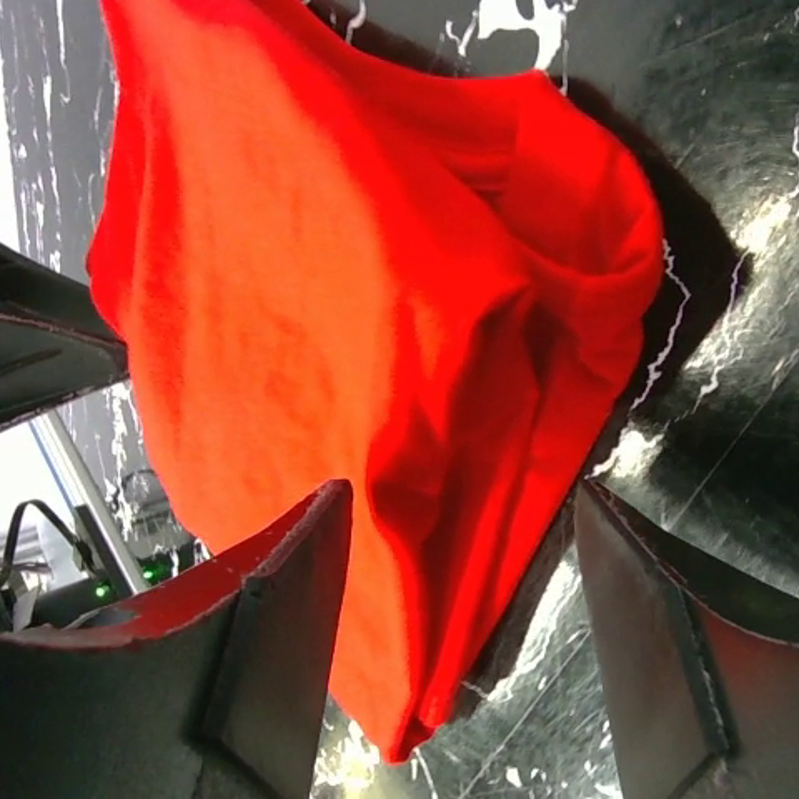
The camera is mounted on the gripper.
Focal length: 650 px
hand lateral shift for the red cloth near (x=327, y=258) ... Left 35 mm.
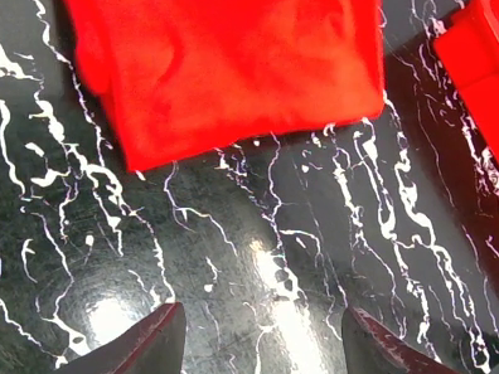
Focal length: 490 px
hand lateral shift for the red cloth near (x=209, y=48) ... Left 43 mm.
